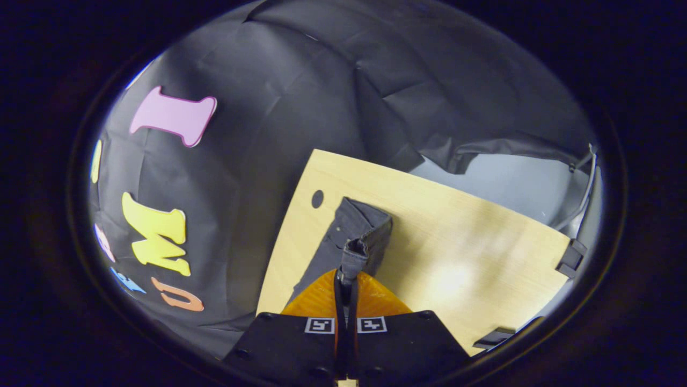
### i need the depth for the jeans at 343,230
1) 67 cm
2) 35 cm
2

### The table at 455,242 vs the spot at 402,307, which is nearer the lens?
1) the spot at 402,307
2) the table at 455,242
1

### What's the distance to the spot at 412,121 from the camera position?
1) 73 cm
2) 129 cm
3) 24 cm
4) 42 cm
1

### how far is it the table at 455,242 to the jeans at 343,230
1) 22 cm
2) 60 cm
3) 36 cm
1

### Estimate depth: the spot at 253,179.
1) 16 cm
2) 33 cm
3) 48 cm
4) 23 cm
3

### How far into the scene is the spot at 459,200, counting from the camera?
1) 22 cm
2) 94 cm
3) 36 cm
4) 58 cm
1

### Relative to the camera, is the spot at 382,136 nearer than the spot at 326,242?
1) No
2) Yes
1

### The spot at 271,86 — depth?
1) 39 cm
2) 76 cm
1

